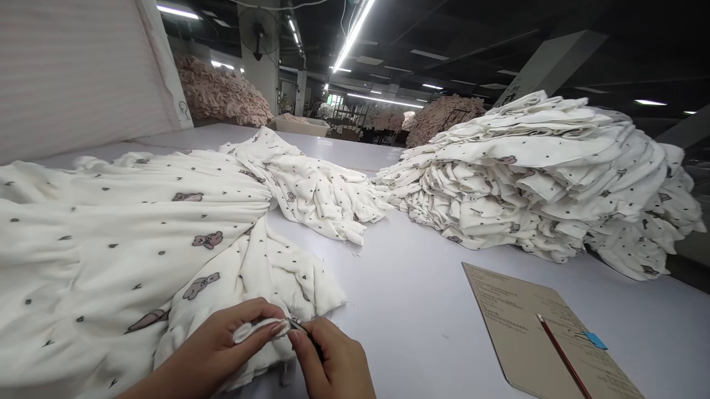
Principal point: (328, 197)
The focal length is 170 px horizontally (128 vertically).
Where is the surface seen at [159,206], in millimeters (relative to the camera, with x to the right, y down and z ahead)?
(-294, 21, 302)

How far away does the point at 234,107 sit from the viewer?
8.441 ft

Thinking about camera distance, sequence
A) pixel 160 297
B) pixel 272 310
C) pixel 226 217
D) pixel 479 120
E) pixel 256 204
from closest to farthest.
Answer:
pixel 272 310 < pixel 160 297 < pixel 226 217 < pixel 256 204 < pixel 479 120

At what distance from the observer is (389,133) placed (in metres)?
5.649

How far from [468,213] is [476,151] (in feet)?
0.839

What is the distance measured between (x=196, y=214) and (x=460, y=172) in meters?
0.728

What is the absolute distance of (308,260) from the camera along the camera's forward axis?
1.293 feet

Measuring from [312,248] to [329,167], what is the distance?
0.408m

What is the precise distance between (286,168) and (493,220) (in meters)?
0.700

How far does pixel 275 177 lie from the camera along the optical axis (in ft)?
1.918

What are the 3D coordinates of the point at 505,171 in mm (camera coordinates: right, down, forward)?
(525, -101, 513)

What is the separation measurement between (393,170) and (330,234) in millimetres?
511

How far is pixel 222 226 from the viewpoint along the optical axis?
357 millimetres

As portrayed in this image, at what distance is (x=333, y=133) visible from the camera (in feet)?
18.958

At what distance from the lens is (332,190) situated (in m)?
0.628

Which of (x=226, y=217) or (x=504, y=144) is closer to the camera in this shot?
(x=226, y=217)

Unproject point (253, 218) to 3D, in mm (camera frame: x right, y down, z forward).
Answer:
(-194, 75, 449)

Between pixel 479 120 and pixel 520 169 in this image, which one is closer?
pixel 520 169

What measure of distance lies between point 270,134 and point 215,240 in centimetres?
55.9

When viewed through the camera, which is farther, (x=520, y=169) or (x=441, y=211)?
(x=441, y=211)

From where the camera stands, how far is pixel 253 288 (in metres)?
0.255

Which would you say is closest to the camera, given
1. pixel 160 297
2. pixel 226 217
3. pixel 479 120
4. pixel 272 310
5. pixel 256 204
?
pixel 272 310

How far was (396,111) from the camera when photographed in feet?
17.435
